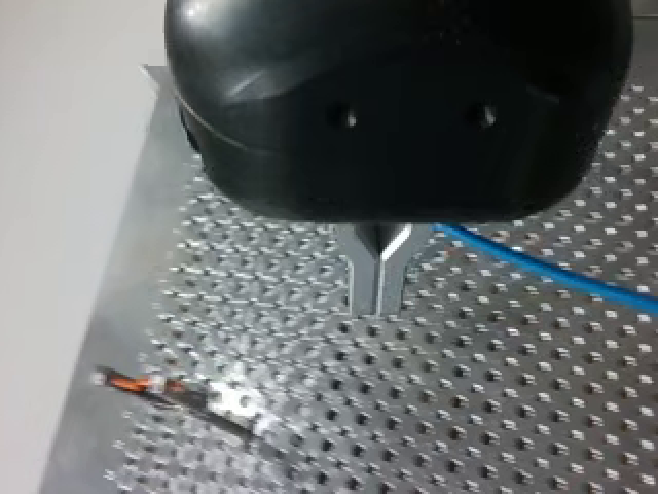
In this image, the depth of the spot at [233, 289] is roughly 0.455 m.
Between the spot at [153, 309] and the spot at [159, 64], the one that lies farther from the camera is the spot at [159, 64].
A straight line from the spot at [630, 163] to the spot at [130, 165] would be 0.385 m long.
Between the spot at [124, 406] and the spot at [130, 165], the nearer to the camera turns out to be the spot at [124, 406].
The spot at [243, 256] appears at a camera distance of 0.465 m.
